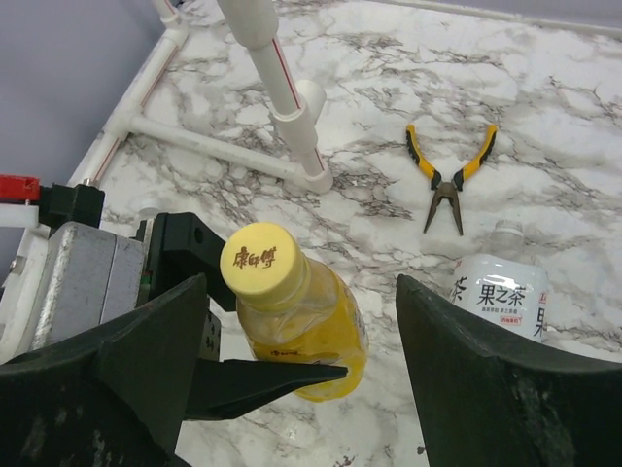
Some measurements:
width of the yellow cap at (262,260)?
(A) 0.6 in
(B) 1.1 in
B
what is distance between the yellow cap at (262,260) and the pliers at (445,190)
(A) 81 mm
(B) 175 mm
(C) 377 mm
C
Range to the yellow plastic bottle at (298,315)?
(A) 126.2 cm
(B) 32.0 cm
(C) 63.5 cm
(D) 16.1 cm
D
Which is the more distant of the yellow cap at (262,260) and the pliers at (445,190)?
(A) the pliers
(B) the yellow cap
A
